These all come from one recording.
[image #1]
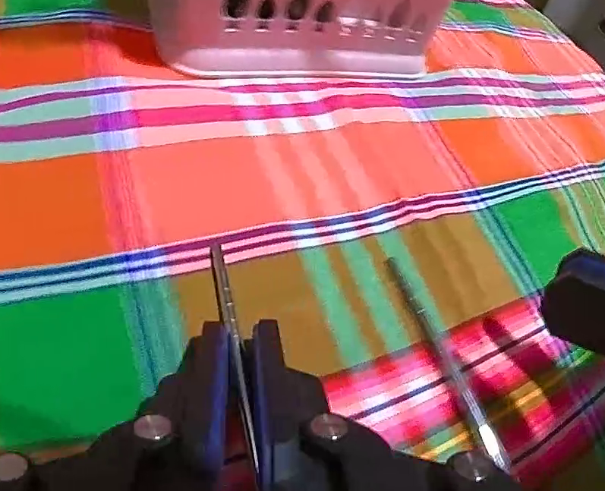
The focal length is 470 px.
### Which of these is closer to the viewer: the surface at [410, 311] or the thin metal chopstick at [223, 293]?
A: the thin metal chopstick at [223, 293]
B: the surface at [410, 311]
A

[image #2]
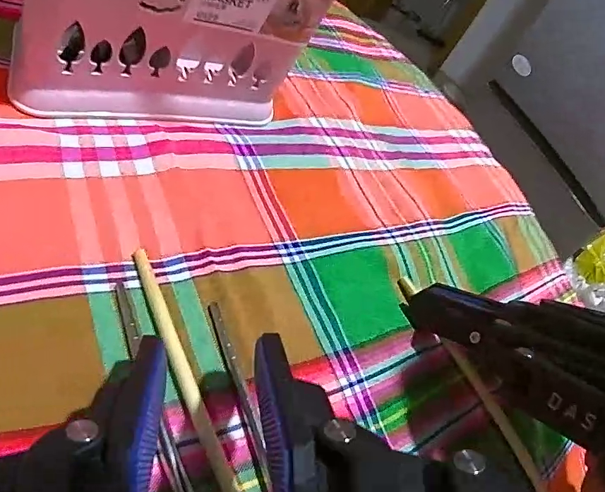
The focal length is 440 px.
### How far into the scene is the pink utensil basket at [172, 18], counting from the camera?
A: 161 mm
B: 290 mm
A

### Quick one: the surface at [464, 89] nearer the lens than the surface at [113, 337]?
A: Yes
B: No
B

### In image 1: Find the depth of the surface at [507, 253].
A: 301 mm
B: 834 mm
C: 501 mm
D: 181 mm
D

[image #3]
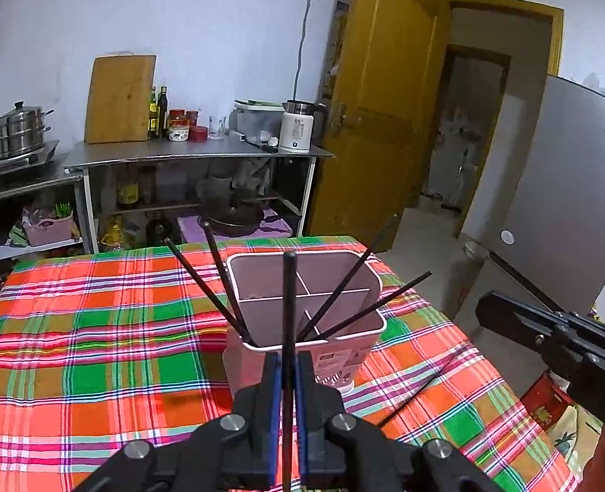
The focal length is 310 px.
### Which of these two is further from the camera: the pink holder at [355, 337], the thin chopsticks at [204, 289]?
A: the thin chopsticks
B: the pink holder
B

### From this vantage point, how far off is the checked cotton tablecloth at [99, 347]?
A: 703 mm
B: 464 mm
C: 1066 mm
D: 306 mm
D

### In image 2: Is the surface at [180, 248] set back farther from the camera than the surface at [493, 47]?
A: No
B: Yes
A

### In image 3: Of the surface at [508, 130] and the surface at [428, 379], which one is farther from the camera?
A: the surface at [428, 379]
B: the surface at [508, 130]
B

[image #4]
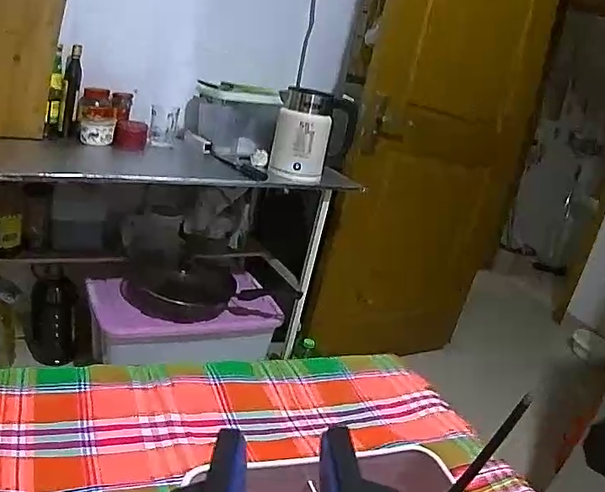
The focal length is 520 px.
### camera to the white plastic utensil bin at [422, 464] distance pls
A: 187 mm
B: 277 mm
B

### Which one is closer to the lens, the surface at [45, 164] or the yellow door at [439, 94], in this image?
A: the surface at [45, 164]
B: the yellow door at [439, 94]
A

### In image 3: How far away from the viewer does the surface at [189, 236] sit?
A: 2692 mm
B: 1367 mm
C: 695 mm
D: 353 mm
B

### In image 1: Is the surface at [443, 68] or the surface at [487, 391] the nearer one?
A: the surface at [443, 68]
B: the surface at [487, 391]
B

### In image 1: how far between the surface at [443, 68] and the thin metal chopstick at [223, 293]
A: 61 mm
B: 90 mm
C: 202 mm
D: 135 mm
C

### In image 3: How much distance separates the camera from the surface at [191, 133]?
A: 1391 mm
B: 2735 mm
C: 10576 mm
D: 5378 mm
A

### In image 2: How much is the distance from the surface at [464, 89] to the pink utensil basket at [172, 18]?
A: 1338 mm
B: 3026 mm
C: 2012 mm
B

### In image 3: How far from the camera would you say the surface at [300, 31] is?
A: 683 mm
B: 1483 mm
B

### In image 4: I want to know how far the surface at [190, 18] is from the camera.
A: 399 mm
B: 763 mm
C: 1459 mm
C

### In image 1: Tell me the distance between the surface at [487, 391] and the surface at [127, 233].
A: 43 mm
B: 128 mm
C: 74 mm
B

